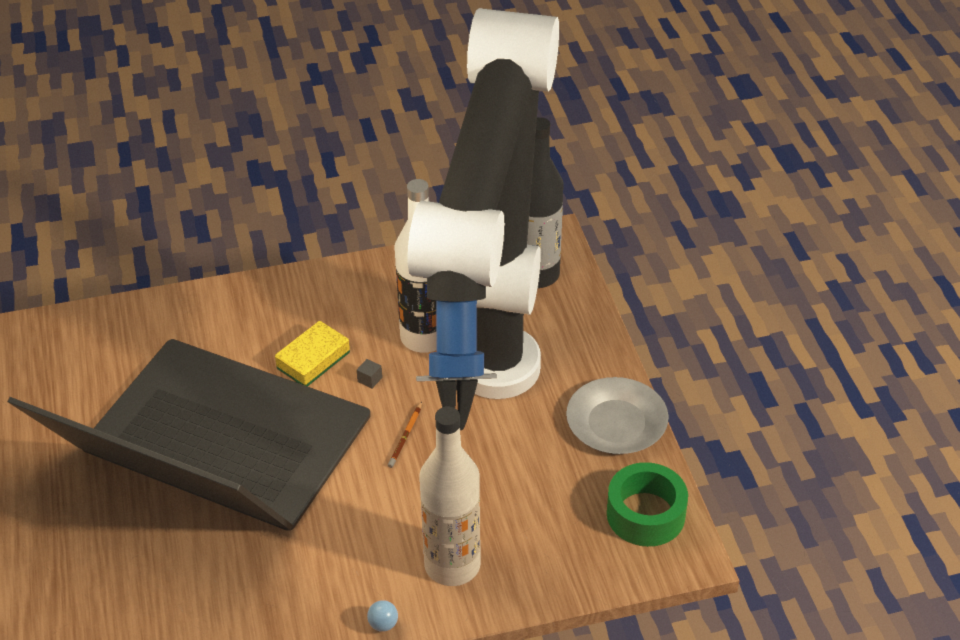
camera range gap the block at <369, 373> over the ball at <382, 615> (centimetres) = 31
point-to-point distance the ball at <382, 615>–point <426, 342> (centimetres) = 50
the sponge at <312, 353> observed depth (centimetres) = 231
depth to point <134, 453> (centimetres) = 199
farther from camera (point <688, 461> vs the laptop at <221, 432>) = point <688, 461>
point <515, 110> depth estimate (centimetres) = 200
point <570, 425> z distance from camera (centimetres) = 223
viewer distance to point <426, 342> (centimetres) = 234
